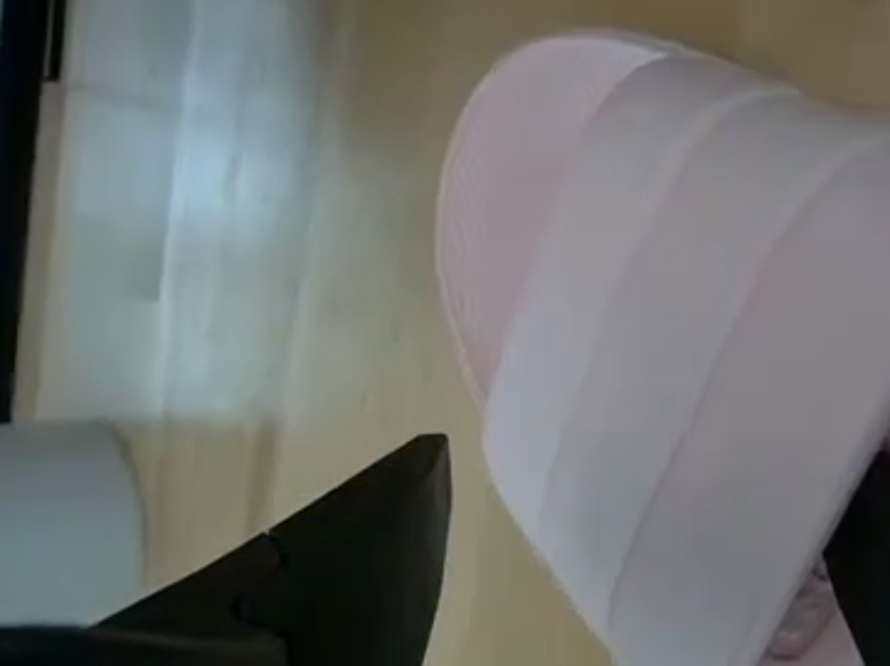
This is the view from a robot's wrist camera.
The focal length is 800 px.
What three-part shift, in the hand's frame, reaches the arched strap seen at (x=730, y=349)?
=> 1.4 centimetres right; 1.9 centimetres up; 0.4 centimetres back.
